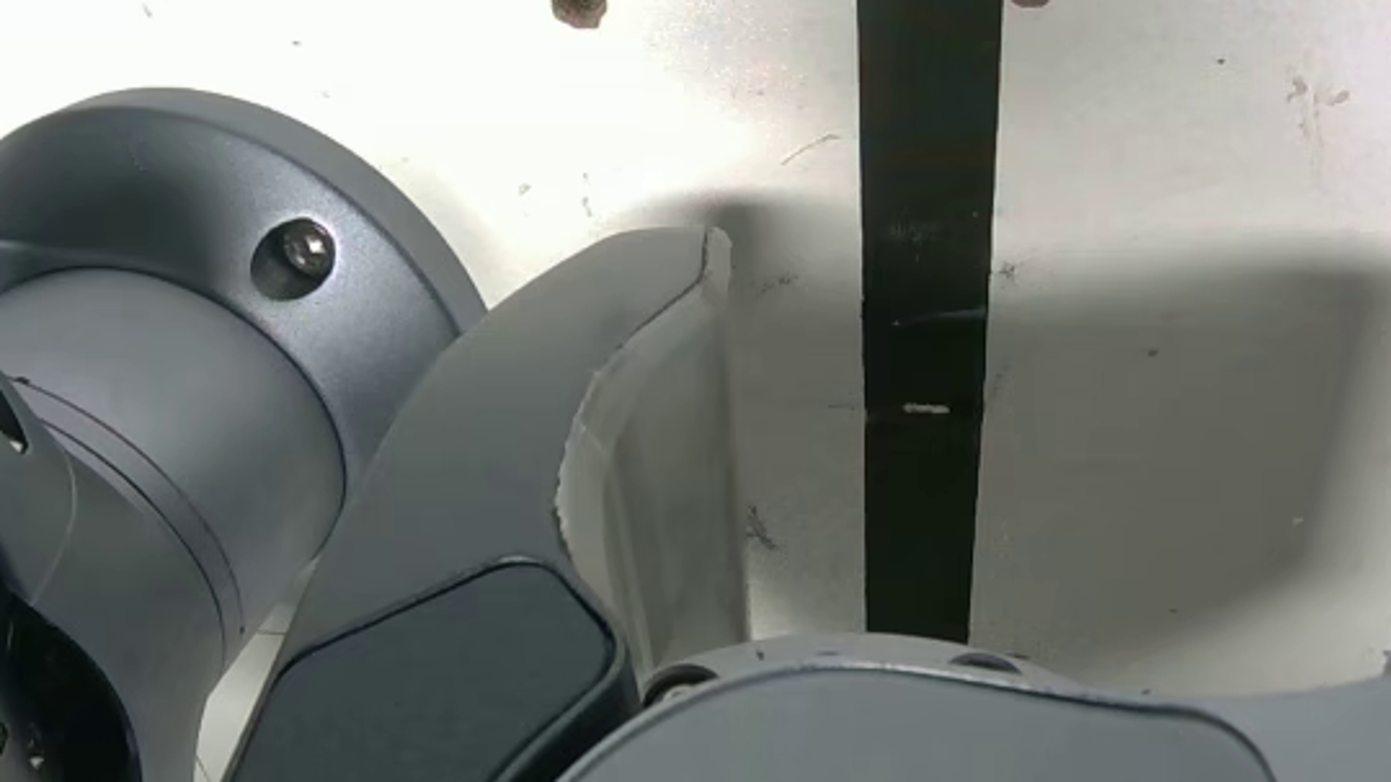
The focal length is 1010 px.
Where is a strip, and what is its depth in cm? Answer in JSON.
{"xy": [927, 251], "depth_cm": 15.9}
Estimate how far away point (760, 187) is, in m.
0.158
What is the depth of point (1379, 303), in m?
0.151
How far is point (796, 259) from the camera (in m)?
0.163
